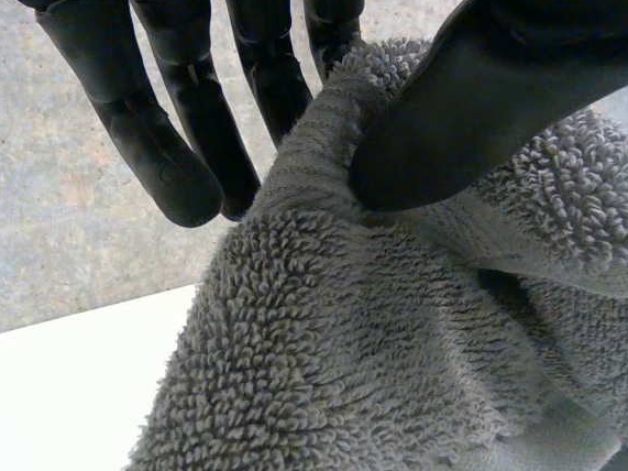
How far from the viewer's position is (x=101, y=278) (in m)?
0.553

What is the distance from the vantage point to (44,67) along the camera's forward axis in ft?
1.614

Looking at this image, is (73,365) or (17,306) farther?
(17,306)

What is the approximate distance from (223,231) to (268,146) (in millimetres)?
136

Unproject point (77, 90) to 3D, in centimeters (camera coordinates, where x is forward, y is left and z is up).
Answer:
(50.9, 28.2, 17.3)

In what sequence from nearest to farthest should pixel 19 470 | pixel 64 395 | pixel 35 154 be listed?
1. pixel 19 470
2. pixel 64 395
3. pixel 35 154

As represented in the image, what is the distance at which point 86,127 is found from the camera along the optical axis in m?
0.519

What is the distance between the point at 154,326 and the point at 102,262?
135 mm

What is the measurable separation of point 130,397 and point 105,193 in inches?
11.39

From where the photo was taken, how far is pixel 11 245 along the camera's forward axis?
508mm

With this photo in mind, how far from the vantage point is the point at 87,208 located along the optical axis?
53.3 cm

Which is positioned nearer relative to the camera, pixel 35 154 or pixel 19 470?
pixel 19 470

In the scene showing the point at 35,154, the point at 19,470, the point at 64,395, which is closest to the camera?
the point at 19,470

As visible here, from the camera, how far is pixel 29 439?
0.313 metres

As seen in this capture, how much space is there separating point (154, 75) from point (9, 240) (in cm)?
26.3

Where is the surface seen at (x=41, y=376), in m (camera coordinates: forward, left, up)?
(0.400, 0.253, -0.131)

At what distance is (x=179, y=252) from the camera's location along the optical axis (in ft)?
1.926

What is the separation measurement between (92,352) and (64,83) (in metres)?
0.313

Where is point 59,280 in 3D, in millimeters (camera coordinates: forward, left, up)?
(534, 315, -55)

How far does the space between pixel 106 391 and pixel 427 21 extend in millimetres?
677

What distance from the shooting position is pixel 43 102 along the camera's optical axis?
0.497 meters

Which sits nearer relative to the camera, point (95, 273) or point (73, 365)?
point (73, 365)

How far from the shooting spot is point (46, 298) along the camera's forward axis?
0.531 m
